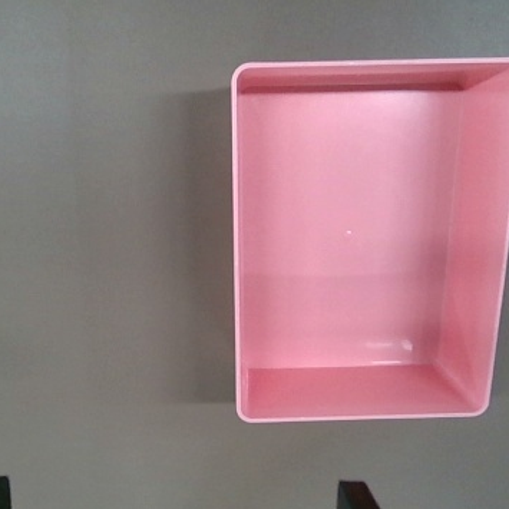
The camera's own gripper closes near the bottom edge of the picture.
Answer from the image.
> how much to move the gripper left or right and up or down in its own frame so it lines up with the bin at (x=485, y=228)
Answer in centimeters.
26.4 cm to the right / 7.5 cm up
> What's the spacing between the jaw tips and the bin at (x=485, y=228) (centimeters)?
44.9 cm
